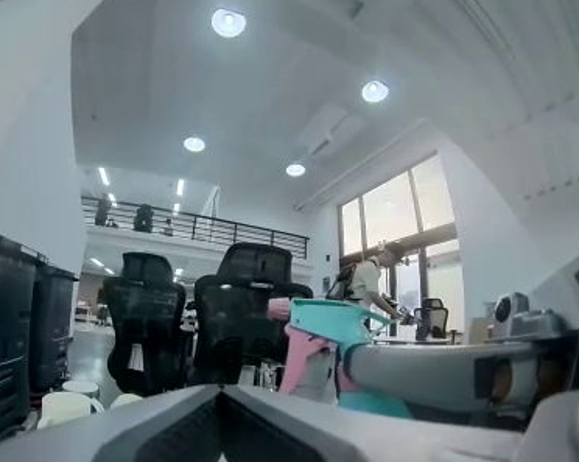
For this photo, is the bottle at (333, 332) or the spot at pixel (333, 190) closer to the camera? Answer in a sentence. Looking at the bottle at (333, 332) and the spot at pixel (333, 190), what sits nearer the lens is the bottle at (333, 332).
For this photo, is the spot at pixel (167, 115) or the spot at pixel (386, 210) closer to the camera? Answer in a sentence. Looking at the spot at pixel (167, 115) and the spot at pixel (386, 210), what sits nearer the lens is the spot at pixel (167, 115).
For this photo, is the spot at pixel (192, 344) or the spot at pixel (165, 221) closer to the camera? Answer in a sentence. Looking at the spot at pixel (192, 344) and the spot at pixel (165, 221), what sits nearer the lens is the spot at pixel (192, 344).
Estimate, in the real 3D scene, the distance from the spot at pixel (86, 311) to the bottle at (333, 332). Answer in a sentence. The distance separating the spot at pixel (86, 311) and the bottle at (333, 332) is roughly 7.72 meters.
